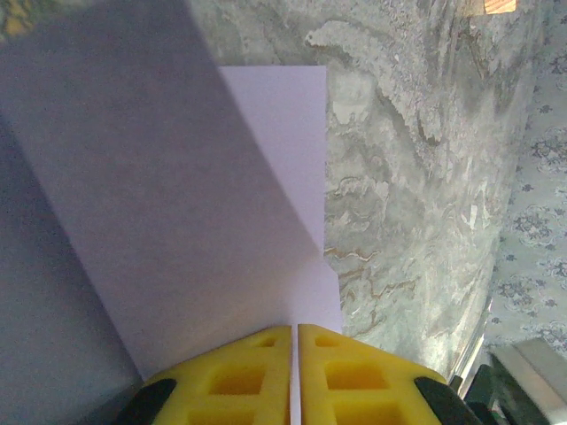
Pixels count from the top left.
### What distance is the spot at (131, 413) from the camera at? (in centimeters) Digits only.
5.4

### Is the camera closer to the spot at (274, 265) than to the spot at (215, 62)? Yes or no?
no

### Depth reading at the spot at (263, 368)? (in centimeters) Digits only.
6.8

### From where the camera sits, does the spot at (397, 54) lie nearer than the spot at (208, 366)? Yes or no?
no

